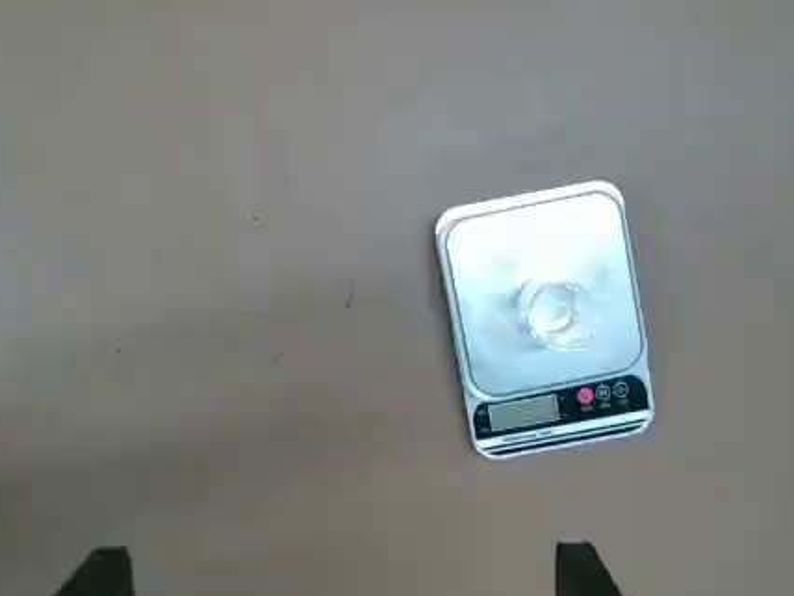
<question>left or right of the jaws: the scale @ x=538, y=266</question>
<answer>Right</answer>
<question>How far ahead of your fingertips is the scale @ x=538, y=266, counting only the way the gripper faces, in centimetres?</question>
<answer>About 40.0 centimetres</answer>
